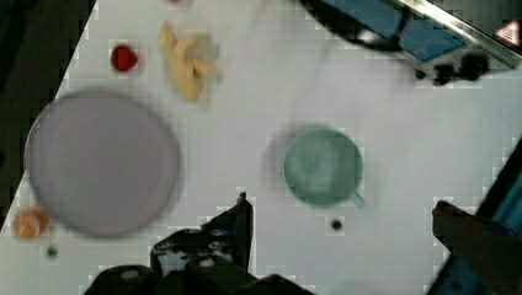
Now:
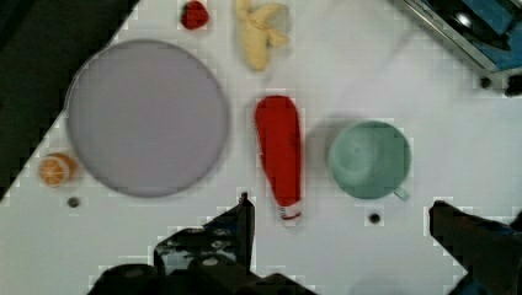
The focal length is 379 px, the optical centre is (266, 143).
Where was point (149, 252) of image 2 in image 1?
hidden
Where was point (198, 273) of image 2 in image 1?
on the gripper
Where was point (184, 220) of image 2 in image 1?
hidden
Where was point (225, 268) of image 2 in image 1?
on the gripper
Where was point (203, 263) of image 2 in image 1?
on the gripper
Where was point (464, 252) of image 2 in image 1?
on the gripper
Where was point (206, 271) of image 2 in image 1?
on the gripper
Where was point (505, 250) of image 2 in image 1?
on the gripper
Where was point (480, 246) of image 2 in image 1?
on the gripper
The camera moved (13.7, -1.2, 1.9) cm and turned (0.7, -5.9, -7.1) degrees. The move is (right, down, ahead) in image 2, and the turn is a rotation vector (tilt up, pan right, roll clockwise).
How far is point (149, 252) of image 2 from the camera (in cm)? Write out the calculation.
Same point in image 1: hidden, so can't triangulate
Estimated depth ≈ 56.8 cm
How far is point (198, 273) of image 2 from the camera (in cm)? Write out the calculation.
Same point in image 1: it moves with the camera, so can't triangulate
Estimated depth ≈ 9.6 cm
